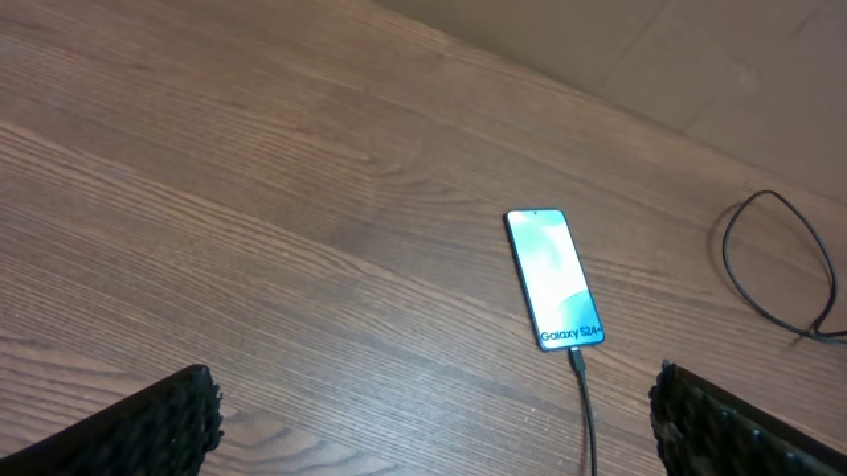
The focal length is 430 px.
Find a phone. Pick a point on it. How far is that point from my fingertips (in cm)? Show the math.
Where the fingertips would meet: pixel (420, 390), depth: about 9.5 cm
Phone: pixel (560, 299), depth: about 44.8 cm
Forward = object depth - fingertip depth = 44.8 - 9.5 = 35.3 cm
Right of the fingertips: about 14.3 cm
Down from the fingertips: about 3.0 cm
Straight-line distance = sqrt(forward^2 + right^2 + down^2) = sqrt(35.3^2 + 14.3^2 + 3.0^2) = 38.2 cm
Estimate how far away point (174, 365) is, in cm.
34.3
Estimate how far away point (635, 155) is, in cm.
59.0
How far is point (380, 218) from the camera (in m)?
0.45
